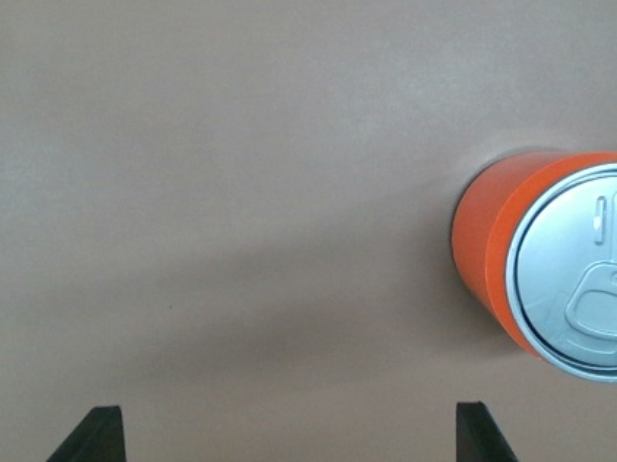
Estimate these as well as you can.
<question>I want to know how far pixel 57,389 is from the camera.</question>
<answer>Depth: 68.6 cm.</answer>
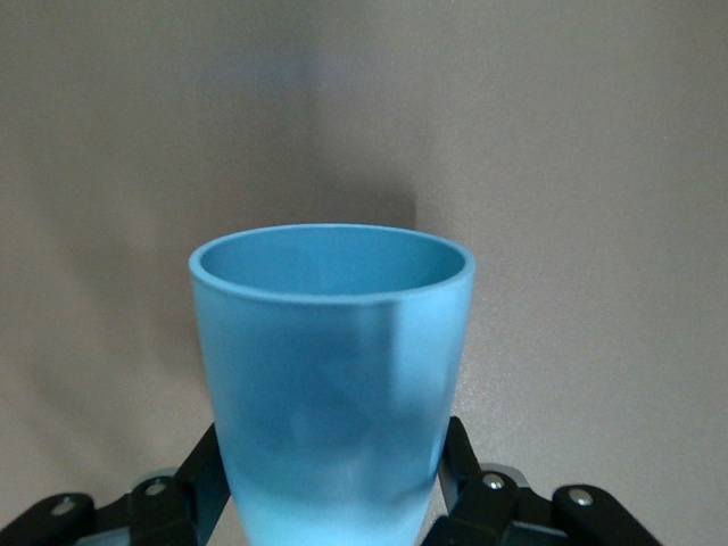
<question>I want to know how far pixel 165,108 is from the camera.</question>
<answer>Depth: 16.3 cm.</answer>
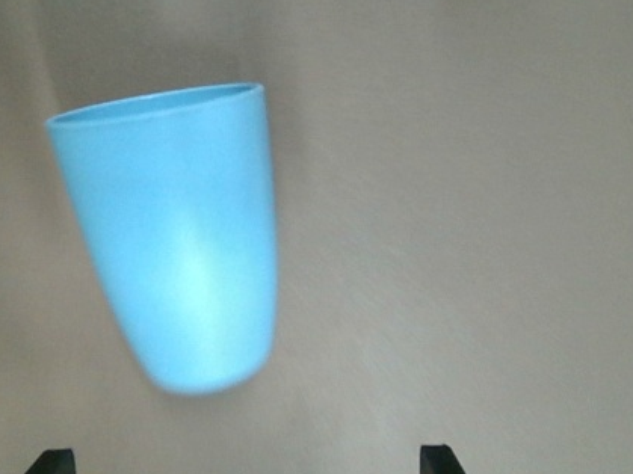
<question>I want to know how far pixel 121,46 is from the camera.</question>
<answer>Depth: 24.4 cm.</answer>
